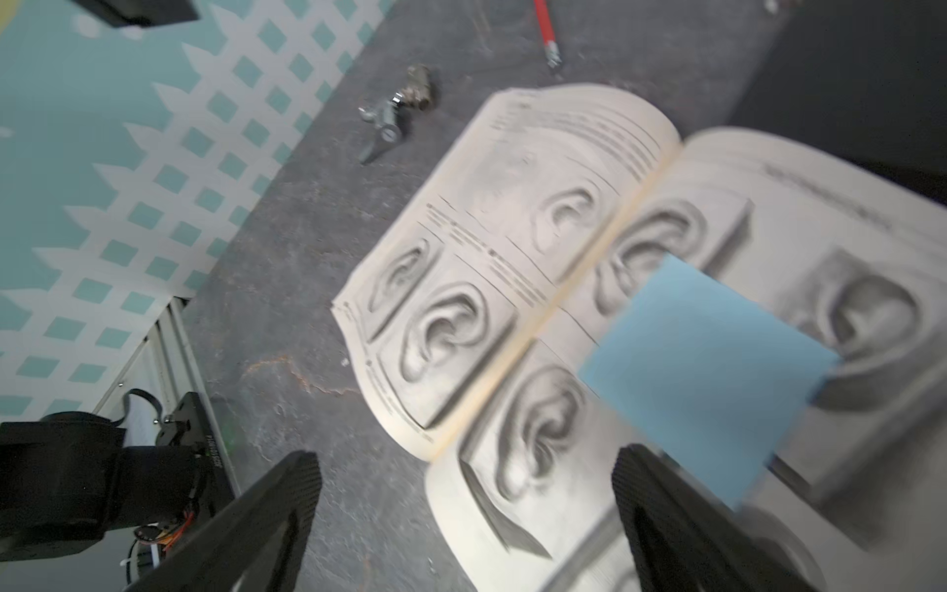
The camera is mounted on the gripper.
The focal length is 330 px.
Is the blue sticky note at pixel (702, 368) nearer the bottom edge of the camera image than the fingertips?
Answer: no
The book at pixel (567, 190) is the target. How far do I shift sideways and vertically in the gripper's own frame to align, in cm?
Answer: right 6.4cm, then up 4.4cm
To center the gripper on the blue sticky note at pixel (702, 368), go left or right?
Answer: right
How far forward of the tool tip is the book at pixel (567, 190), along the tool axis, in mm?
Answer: roughly 159mm
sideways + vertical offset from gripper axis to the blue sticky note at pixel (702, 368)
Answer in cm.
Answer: right 11.7cm, then down 2.0cm
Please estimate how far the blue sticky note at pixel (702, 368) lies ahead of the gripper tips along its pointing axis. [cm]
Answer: roughly 7.0cm
